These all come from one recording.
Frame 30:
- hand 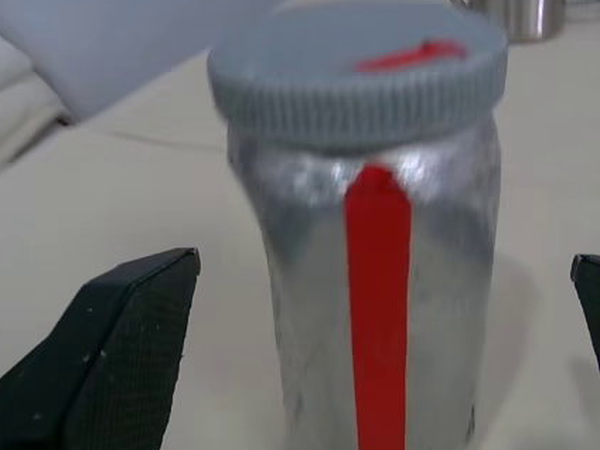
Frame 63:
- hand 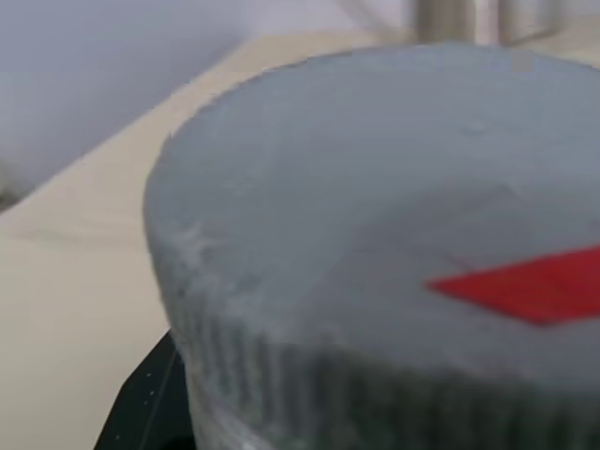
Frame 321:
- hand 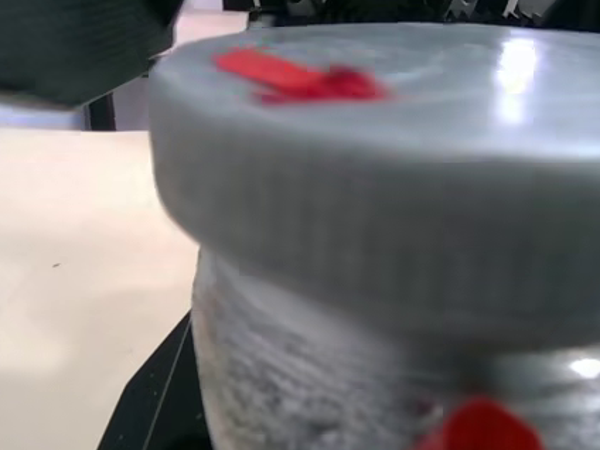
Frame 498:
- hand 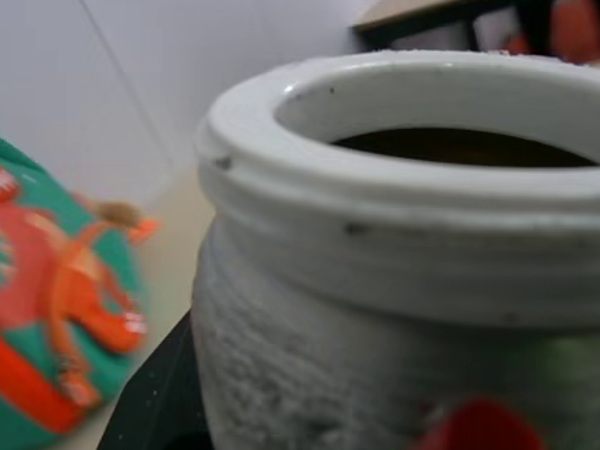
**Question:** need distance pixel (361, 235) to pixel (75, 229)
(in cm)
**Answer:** 36

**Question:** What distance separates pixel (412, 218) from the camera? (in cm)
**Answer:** 6

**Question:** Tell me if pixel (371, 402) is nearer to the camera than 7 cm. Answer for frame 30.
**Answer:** no

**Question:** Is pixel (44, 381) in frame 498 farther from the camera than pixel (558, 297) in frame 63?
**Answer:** yes

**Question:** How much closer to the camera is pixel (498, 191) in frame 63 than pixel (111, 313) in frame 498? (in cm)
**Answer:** 31

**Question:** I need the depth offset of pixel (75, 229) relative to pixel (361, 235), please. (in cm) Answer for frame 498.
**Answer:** 32

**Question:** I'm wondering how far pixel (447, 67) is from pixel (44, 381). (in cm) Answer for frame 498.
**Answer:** 33

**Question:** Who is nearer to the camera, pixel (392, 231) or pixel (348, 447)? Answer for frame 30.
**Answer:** pixel (392, 231)

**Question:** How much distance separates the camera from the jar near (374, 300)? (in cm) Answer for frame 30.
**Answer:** 9

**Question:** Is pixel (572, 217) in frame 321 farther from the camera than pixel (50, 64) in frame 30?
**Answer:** no

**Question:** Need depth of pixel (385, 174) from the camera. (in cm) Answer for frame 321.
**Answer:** 6

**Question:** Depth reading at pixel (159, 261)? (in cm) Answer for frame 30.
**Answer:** 9

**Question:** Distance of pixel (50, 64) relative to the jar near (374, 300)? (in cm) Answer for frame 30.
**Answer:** 97

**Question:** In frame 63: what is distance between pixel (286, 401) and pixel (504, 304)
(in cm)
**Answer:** 2

